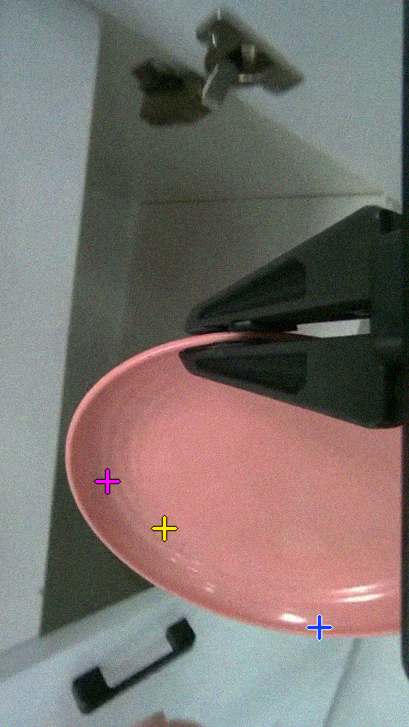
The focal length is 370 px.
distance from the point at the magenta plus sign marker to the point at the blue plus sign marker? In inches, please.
4.8 inches.
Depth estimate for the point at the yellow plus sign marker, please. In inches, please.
7.0 inches.
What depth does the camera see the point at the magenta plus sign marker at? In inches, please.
6.4 inches.
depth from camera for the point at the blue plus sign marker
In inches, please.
6.9 inches.
